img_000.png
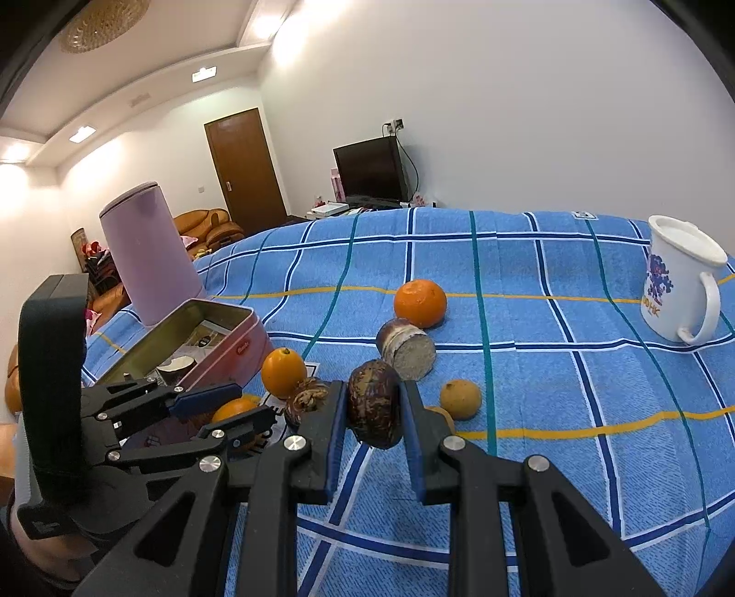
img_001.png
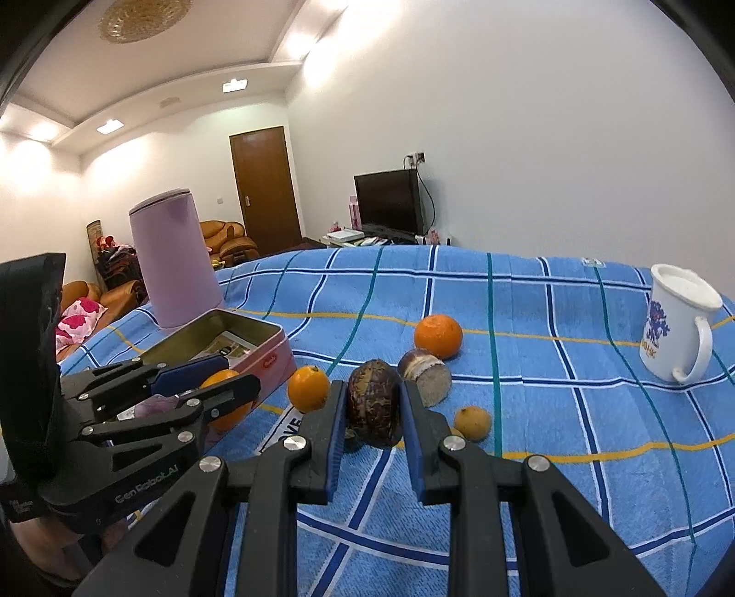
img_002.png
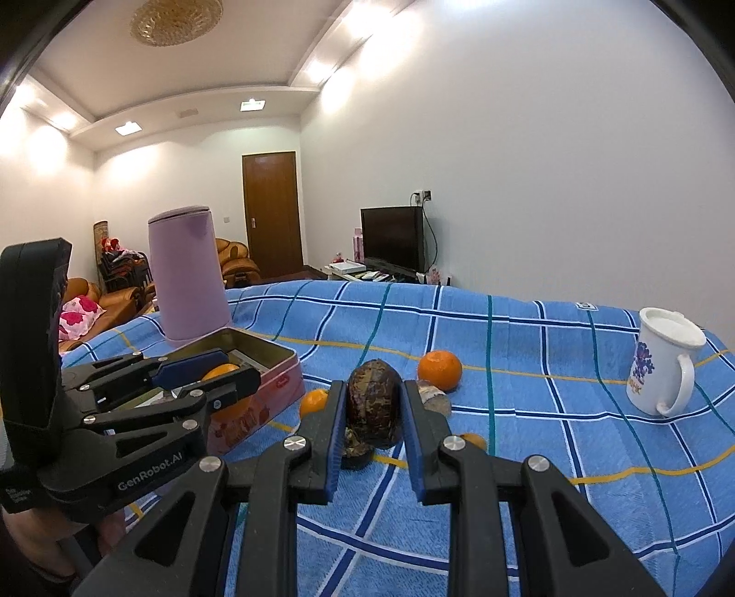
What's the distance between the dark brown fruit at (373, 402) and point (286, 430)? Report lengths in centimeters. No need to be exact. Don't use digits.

Sixteen centimetres.

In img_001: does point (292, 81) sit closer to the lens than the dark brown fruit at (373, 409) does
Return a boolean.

False

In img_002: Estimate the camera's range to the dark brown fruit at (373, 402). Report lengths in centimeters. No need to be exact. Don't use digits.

Eleven centimetres.

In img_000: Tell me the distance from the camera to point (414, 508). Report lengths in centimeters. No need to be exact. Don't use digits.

Twelve centimetres.

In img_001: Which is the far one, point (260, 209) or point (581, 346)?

Point (260, 209).

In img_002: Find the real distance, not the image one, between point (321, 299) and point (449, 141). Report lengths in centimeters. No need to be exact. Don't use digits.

One hundred fifty-seven centimetres.

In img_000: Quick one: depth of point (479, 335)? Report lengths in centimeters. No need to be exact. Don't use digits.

Twenty-two centimetres.

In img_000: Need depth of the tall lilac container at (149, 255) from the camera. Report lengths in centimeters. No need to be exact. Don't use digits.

Thirty-two centimetres.

